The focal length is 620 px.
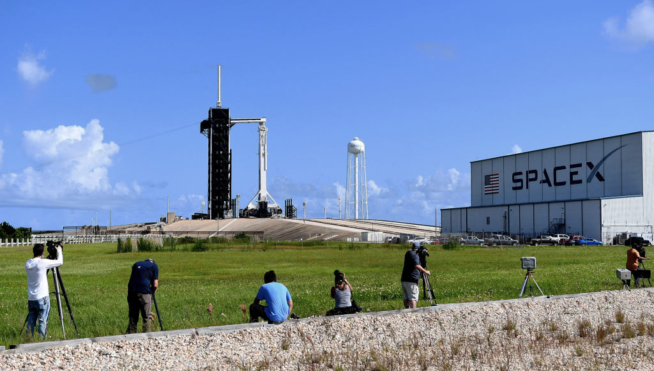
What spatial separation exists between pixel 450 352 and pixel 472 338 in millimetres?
1422

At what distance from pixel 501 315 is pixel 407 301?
87.0 inches

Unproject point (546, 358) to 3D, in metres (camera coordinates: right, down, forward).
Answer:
(3.74, 2.95, 10.62)

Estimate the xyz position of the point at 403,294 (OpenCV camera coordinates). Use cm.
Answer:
(189, 266, 1526)

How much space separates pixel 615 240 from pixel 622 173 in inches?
391

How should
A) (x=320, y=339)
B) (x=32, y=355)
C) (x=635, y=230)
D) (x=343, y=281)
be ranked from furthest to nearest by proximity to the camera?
(x=635, y=230) > (x=343, y=281) > (x=320, y=339) > (x=32, y=355)

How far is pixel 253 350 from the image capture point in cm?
1074

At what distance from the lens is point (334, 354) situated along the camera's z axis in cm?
1066

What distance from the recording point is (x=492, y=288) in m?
21.2

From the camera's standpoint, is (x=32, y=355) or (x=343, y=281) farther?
(x=343, y=281)

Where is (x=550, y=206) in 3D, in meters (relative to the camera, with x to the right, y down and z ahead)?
(28.12, 2.65, 78.44)

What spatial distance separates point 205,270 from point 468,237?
50783 mm

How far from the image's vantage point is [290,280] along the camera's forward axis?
25688 millimetres

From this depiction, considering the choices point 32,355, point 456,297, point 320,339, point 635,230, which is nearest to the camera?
point 32,355

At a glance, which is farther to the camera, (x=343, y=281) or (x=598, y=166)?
(x=598, y=166)

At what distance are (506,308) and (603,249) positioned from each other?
42423mm

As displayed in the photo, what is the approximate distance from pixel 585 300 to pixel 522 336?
17.6ft

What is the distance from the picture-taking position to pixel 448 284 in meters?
22.8

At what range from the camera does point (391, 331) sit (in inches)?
493

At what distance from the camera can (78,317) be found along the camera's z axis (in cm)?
1534

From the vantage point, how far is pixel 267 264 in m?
37.0

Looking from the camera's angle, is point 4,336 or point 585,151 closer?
point 4,336

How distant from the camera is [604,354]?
11.0 metres
